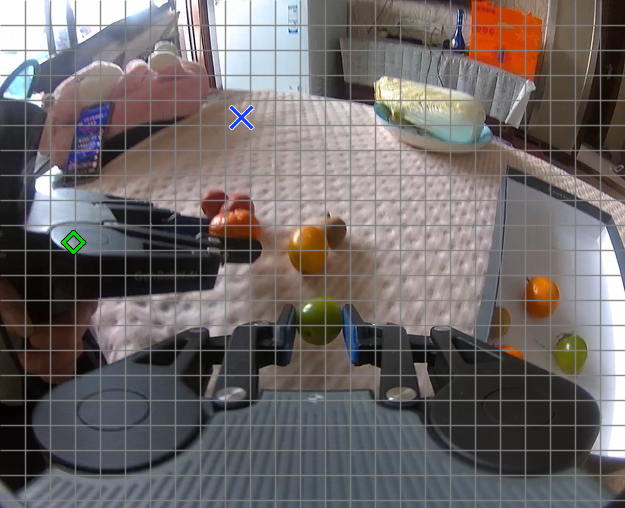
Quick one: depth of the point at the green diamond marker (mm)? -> About 90 mm.
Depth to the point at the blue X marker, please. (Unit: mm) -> About 498 mm.
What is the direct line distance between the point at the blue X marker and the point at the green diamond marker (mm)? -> About 470 mm.
